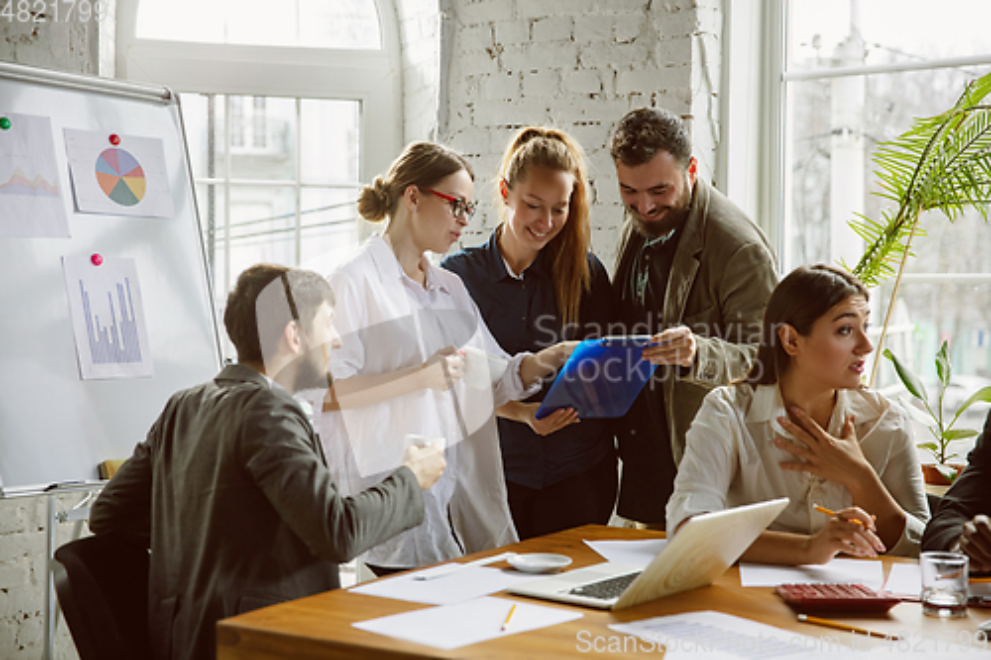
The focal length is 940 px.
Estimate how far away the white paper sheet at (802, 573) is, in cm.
161.8
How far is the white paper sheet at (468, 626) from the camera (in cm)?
131.2
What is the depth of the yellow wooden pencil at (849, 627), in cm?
131.4
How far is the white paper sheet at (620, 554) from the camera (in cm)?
179.6
